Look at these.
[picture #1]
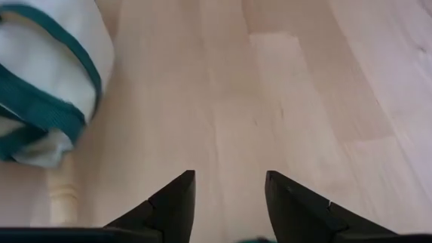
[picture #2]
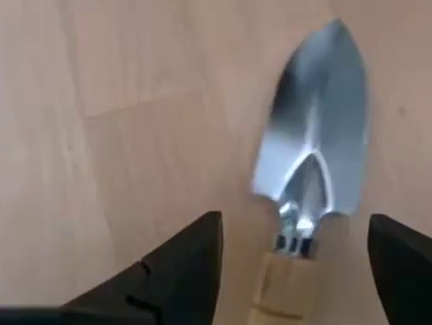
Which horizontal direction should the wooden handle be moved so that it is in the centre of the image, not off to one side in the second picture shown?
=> left
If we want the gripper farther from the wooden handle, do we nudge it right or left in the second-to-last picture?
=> right
